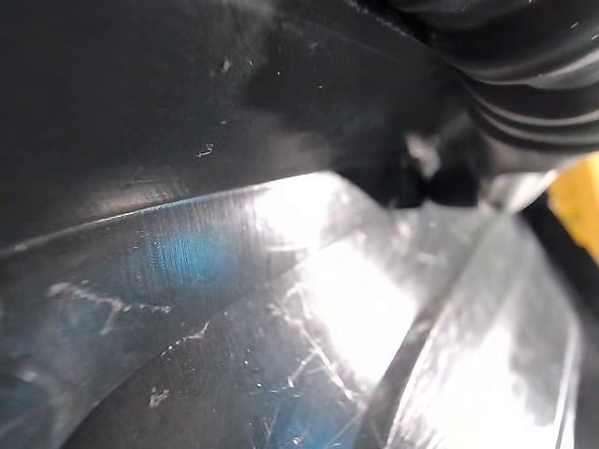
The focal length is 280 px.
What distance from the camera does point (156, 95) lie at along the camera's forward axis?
0.08 metres

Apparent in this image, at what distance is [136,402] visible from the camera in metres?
0.07

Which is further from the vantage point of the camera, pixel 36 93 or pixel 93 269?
pixel 93 269

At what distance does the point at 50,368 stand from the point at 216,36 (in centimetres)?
8.5

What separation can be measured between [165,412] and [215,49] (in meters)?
0.09

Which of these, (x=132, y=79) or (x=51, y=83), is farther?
(x=132, y=79)

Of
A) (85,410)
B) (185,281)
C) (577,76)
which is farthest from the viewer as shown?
(185,281)

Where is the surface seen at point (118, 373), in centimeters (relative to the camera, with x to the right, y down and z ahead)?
(-5.0, 3.7, 7.4)

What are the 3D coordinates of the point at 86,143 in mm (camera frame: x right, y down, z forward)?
(-51, -20, 65)

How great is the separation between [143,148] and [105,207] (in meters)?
0.02

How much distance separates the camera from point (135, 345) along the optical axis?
0.08m

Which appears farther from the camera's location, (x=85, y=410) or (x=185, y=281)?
(x=185, y=281)

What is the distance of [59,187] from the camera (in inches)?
2.72

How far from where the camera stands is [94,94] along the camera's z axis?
2.45 inches

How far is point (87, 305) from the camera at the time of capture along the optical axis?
7.8cm

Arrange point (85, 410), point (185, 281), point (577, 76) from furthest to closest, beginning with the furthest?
point (185, 281), point (85, 410), point (577, 76)

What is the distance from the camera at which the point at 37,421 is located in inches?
2.43

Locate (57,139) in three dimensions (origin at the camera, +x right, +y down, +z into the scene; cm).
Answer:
(-5.4, -2.0, 6.0)

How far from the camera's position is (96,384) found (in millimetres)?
71

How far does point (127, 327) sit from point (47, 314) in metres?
0.02

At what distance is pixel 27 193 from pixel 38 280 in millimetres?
23

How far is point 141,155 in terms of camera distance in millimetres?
75
